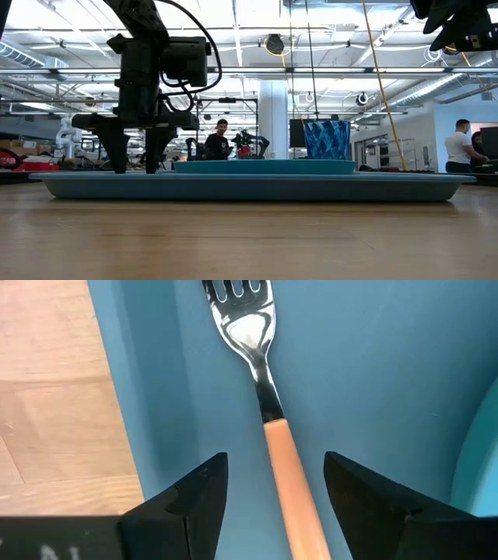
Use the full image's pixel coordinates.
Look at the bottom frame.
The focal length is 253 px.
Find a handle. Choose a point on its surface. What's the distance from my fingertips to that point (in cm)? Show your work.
Where the fingertips would meet: at (274, 466), depth ≈ 11.0 cm
Handle: at (289, 483), depth ≈ 10.6 cm
Forward = object depth - fingertip depth = 10.6 - 11.0 = -0.4 cm
Right of the fingertips ≈ 0.6 cm
Down from the fingertips ≈ 0.7 cm
Total distance = √(forward² + right² + down²) = √((-0.4)² + 0.6² + 0.7²) = 1.0 cm
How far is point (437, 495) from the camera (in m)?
0.13
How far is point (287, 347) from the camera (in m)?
0.10
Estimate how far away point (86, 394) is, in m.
0.11
